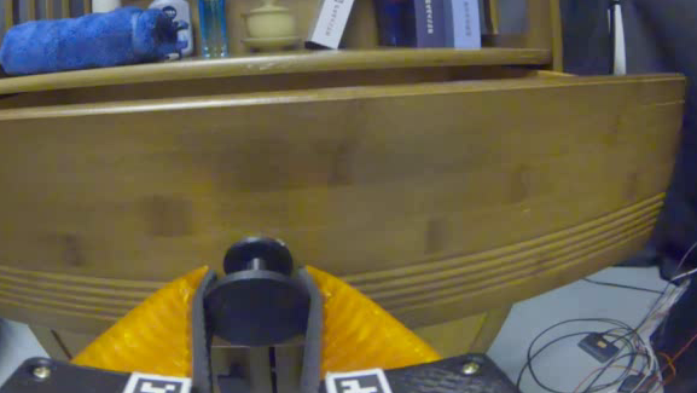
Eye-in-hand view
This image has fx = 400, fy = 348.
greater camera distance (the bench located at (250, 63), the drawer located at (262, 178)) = the bench
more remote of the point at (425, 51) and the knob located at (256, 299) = the point at (425, 51)
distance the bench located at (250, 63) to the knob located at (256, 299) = 0.198 m
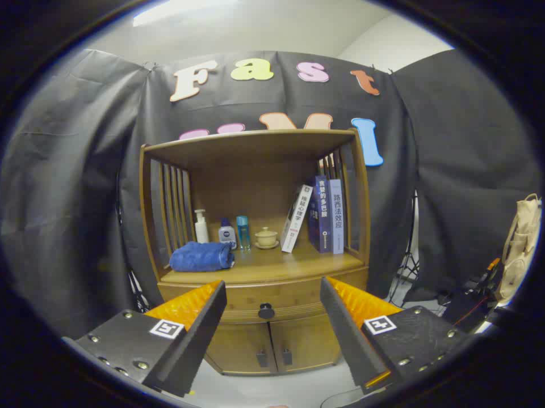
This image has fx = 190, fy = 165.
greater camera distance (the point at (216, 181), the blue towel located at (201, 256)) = the point at (216, 181)
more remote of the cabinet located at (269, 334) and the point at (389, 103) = the point at (389, 103)
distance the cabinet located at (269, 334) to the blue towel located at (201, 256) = 0.308 m
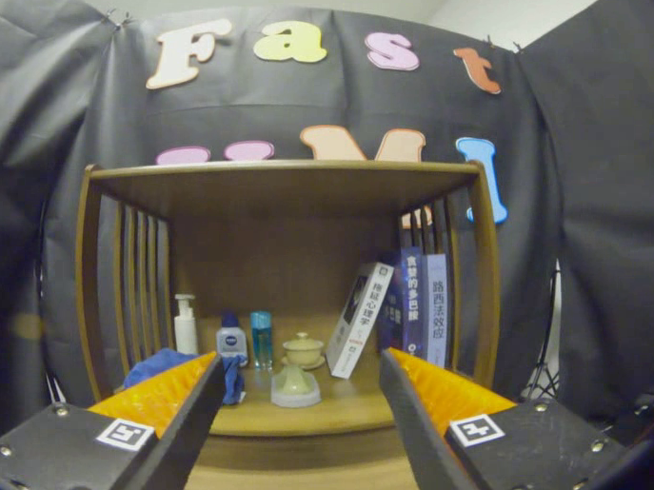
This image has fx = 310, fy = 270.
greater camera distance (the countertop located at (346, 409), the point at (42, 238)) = the point at (42, 238)
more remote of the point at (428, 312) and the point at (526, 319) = the point at (526, 319)
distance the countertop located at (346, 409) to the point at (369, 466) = 0.112 m
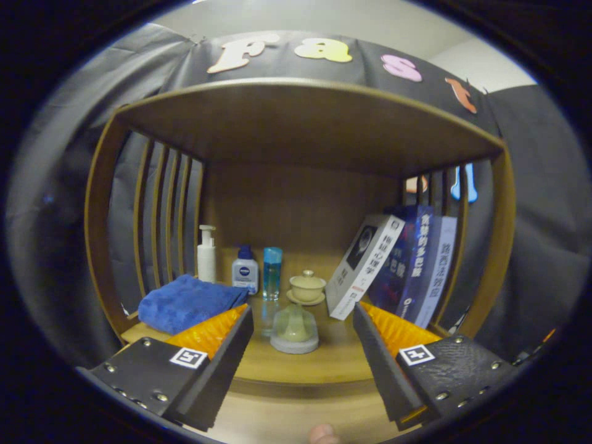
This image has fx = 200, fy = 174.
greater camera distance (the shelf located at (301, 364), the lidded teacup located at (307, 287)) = the lidded teacup
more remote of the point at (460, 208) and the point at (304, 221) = the point at (304, 221)
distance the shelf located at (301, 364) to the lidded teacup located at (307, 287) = 0.196 m
